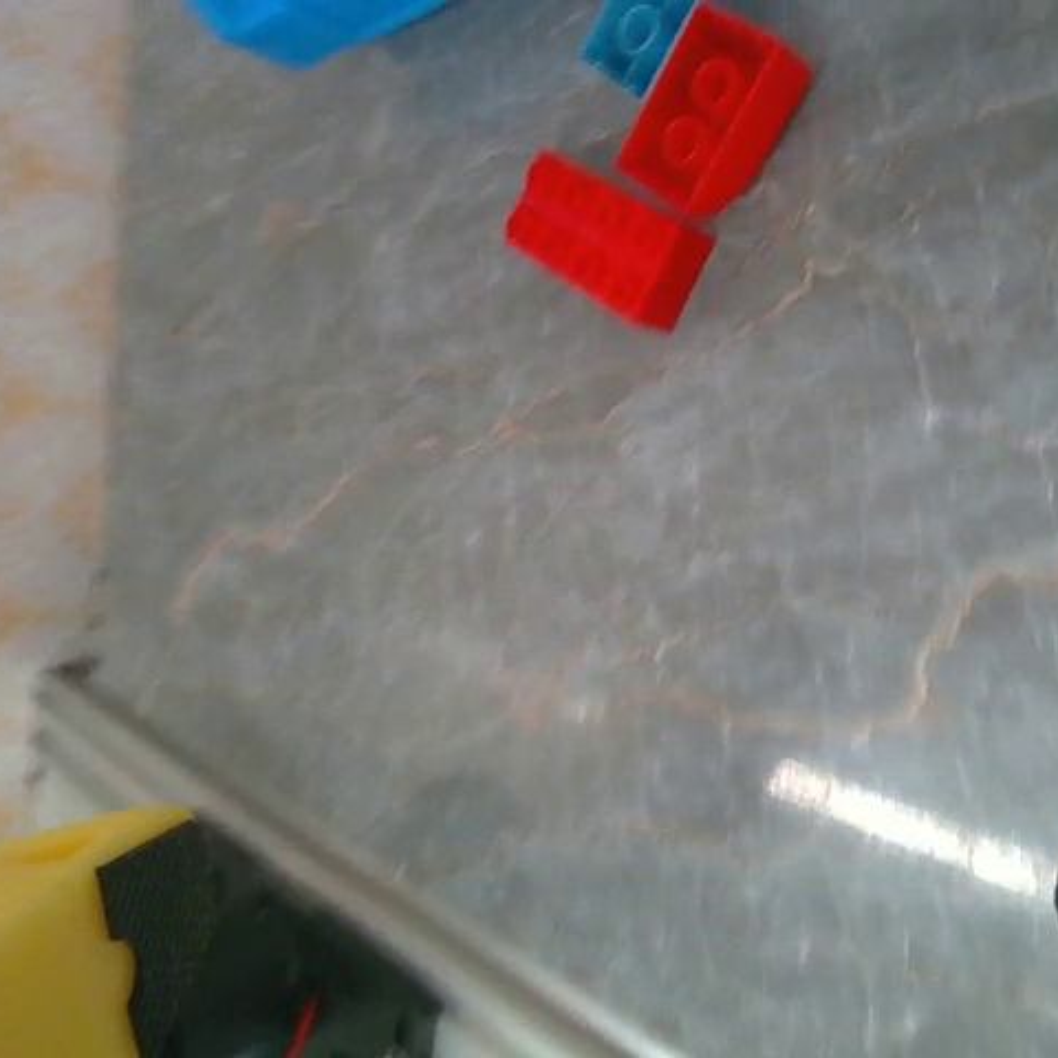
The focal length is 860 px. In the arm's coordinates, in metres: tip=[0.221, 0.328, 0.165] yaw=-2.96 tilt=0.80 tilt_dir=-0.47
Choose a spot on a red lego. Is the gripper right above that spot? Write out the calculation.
Red lego: at (721, 104)
Going straight down, the gripper lands at: (1018, 666)
Offset right in the picture ~ -0.067 m
Offset up in the picture ~ 0.144 m
Picture right, in the arm's axes = (cos(yaw), sin(yaw)) = (cos(-2.96), sin(-2.96)) = (-0.984, -0.181)
Picture up, in the arm's axes = (-sin(yaw), cos(yaw)) = (0.181, -0.984)
Move = offset right * picture right + offset up * picture up = -0.067 * (-0.984, -0.181) + 0.144 * (0.181, -0.984) = (0.092, -0.130) m
New position = tip + move = (0.221, 0.328) + (0.092, -0.130) = (0.313, 0.198) m
Distance to move = sqrt(0.092**2 + (-0.130)**2) = 0.159 m
Lined up (within 0.02 m)? 0.159 >= 0.02, so no
